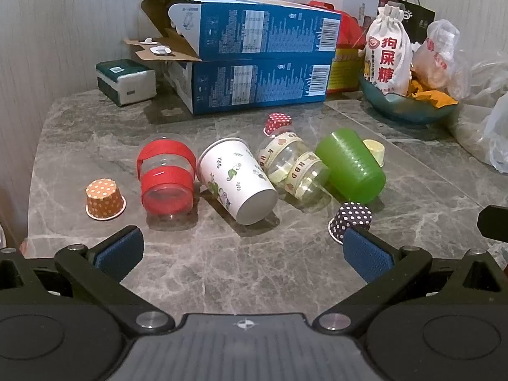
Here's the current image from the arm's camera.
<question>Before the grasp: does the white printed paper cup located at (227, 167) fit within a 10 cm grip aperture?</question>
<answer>Yes.</answer>
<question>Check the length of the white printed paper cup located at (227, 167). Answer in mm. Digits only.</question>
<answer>100</answer>
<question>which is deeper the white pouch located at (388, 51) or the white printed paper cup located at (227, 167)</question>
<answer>white pouch</answer>
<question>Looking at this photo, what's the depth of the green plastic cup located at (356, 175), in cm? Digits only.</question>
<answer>34.8</answer>
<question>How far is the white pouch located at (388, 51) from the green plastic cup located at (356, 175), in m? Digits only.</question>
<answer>0.352</answer>
